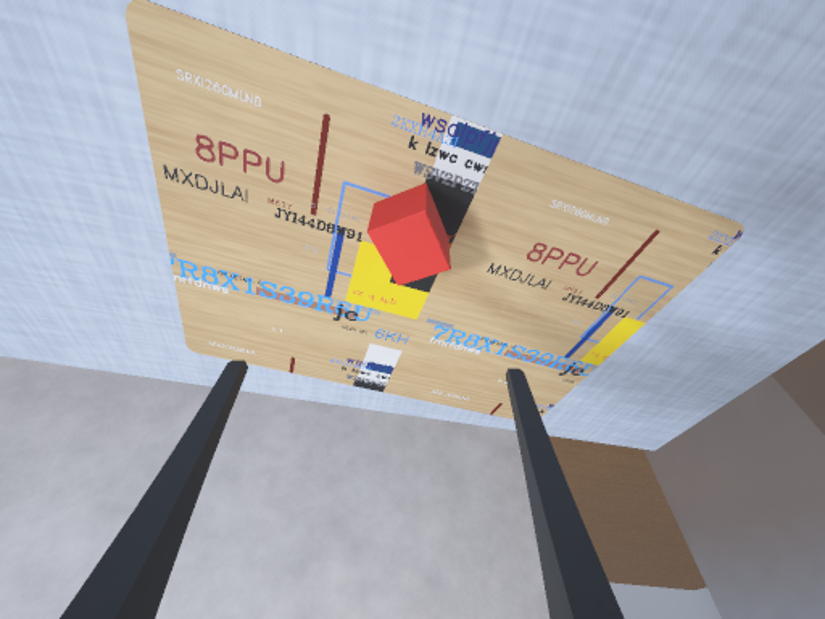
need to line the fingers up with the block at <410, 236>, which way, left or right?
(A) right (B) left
(A) right
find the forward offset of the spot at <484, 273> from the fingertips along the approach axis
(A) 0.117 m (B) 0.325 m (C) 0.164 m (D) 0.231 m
(A) 0.117 m
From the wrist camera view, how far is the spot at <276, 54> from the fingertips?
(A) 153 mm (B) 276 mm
(A) 153 mm
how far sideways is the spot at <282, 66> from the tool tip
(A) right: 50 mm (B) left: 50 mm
(B) left: 50 mm
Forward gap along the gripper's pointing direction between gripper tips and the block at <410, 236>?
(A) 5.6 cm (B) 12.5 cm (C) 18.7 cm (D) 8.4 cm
(D) 8.4 cm
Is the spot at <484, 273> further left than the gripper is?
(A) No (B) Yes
(A) No
